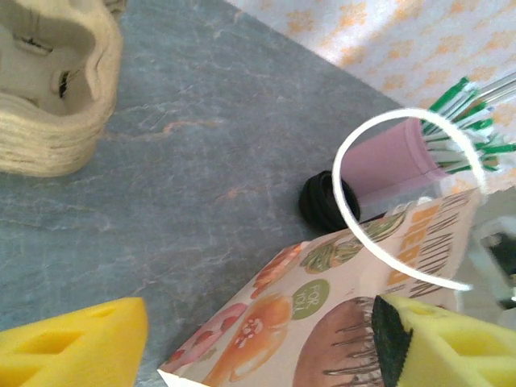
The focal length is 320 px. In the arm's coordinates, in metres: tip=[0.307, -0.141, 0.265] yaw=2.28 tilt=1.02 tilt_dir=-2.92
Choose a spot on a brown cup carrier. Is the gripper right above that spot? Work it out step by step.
Brown cup carrier: pixel (60, 44)
Where the gripper would land: (90, 322)
Gap right in the image ≈ -0.075 m
Gap up in the image ≈ 0.184 m
Image right, in the arm's axes = (cos(yaw), sin(yaw)) = (cos(2.28), sin(2.28)) = (-0.651, 0.759)
Image up, in the arm's axes = (-sin(yaw), cos(yaw)) = (-0.759, -0.651)
Move = gap right * image right + gap up * image up = -0.075 * (-0.651, 0.759) + 0.184 * (-0.759, -0.651) = (-0.091, -0.177) m
Goal = tip + move = (0.307, -0.141) + (-0.091, -0.177) = (0.216, -0.318) m
Length of the move = sqrt((-0.091)^2 + (-0.177)^2) = 0.199 m
Lined up (within 0.02 m)? 0.199 >= 0.02, so no
